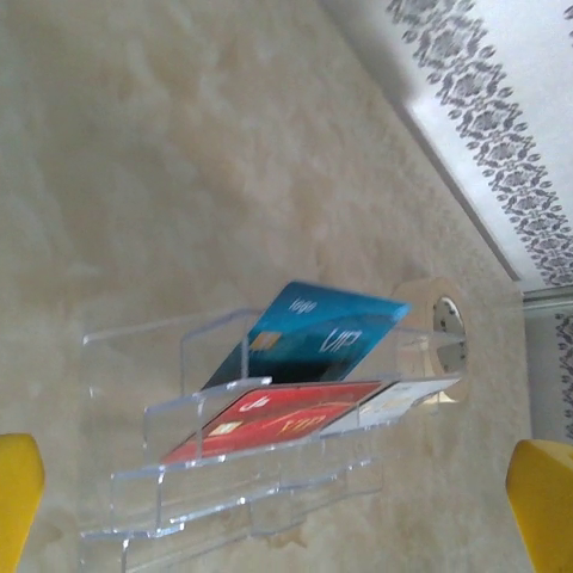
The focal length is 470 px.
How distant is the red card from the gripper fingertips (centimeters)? about 8.2 cm
